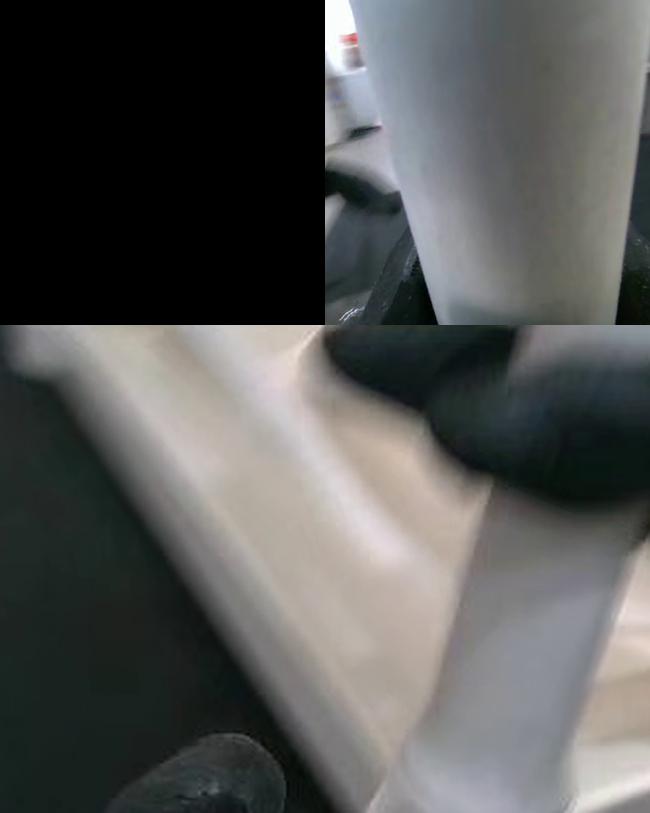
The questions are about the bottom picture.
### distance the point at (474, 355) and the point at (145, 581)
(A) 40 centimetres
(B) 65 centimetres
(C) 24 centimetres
C

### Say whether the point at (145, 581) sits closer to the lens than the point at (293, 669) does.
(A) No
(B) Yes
A

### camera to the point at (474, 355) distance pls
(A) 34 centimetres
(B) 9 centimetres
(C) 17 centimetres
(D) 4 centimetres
C

